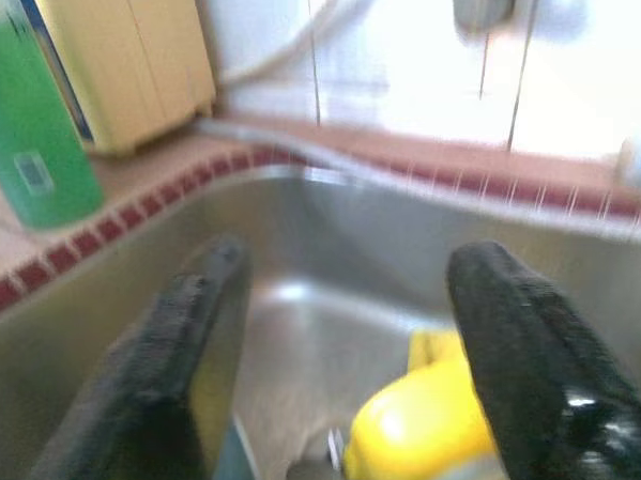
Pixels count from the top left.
**Question:** What's the camera's distance to point column 417, row 421, in meters? Format: JSON
**Answer:** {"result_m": 0.245}

**Question:** Give the 3D distance separating point column 622, row 216 and point column 9, row 80. Use meters. Format: JSON
**Answer:** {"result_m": 0.390}

**Question:** Can you tell how far point column 98, row 234 is from the camera, in meters? Format: JSON
**Answer:** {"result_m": 0.312}

**Question:** Can you tell how far point column 622, row 216 is from the camera, in meters? Format: JSON
**Answer:** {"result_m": 0.271}

**Question:** Tell me the distance between point column 417, row 421 and point column 289, row 247. Use meters. Format: JSON
**Answer:** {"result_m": 0.215}

**Question:** Please give distance of point column 98, row 234 from point column 639, row 13. Use meters. Format: JSON
**Answer:** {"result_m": 0.397}

**Question:** I want the one farther from the camera, point column 111, row 4 or point column 639, row 13. Format: JSON
**Answer:** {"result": "point column 111, row 4"}

